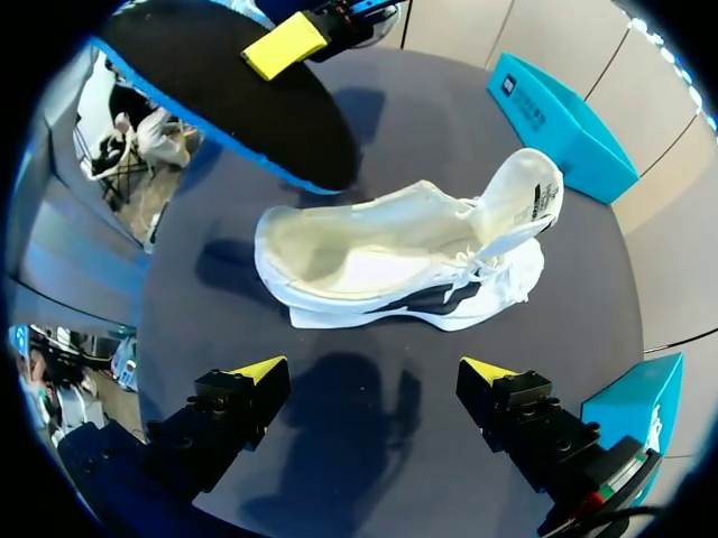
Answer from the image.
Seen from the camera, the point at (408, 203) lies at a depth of 6.5 inches.
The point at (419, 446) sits 7.6 inches from the camera.
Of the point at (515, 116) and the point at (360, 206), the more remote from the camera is the point at (515, 116).
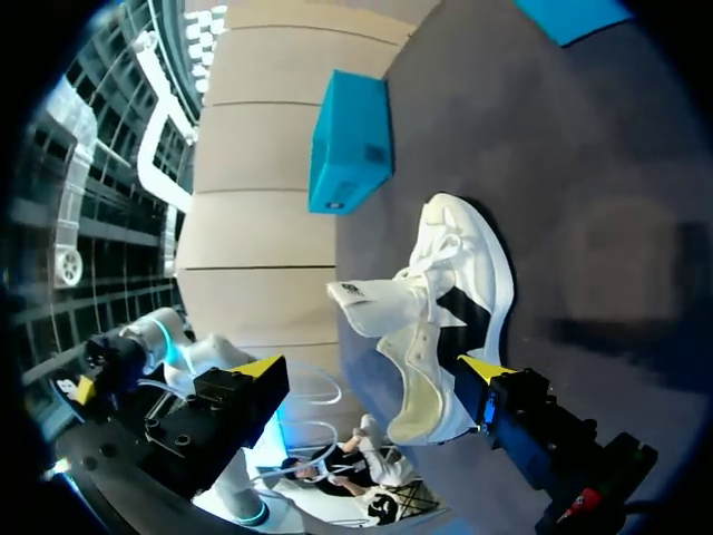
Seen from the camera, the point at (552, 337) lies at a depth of 6.5 inches.
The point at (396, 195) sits 17.9 inches from the camera.
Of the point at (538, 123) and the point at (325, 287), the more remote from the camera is the point at (325, 287).
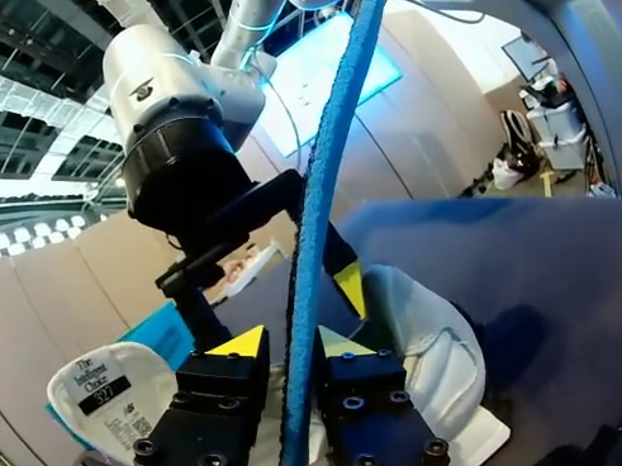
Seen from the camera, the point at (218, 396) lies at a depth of 2.6 inches.
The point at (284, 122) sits 70.4 inches from the camera.
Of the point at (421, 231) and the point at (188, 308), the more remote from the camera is the point at (421, 231).
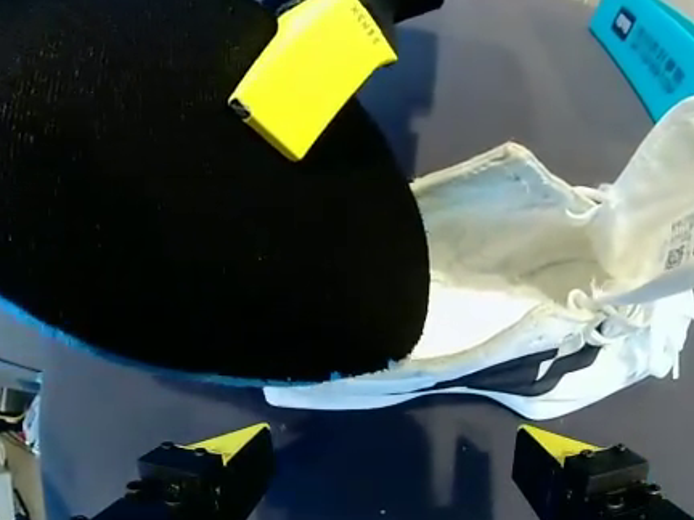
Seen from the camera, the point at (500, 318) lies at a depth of 7.0 inches.
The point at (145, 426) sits 7.1 inches from the camera.
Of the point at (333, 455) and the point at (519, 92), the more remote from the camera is the point at (519, 92).
